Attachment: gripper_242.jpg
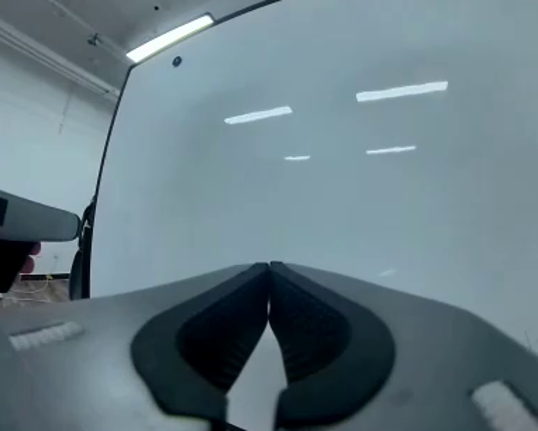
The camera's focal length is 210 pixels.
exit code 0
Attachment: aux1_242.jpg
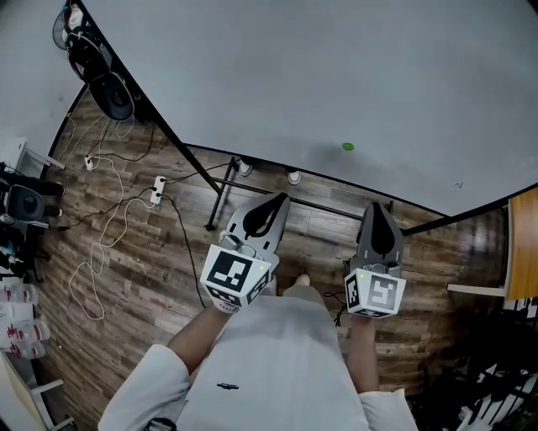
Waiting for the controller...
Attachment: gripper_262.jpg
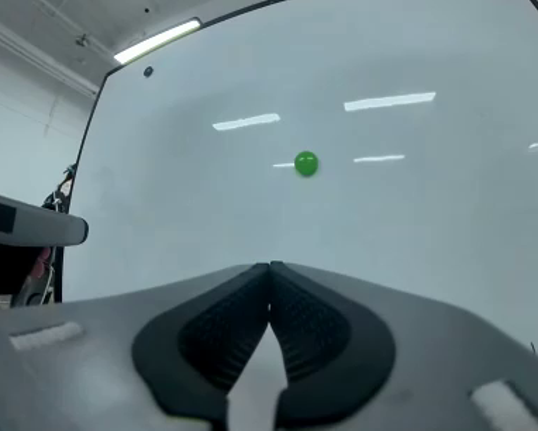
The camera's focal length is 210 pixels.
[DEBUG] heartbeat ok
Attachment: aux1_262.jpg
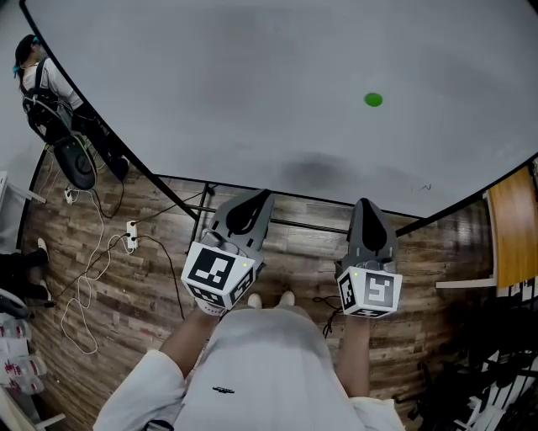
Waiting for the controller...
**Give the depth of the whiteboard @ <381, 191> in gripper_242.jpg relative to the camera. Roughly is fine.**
252 mm

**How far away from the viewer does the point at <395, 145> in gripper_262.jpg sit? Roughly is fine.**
220 mm

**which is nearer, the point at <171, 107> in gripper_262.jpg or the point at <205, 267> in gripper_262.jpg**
the point at <205, 267> in gripper_262.jpg

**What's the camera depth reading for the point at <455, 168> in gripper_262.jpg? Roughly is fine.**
194 mm

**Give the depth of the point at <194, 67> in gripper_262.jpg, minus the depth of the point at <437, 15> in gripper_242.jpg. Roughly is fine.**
155 mm

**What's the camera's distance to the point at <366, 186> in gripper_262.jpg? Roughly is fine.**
232 mm

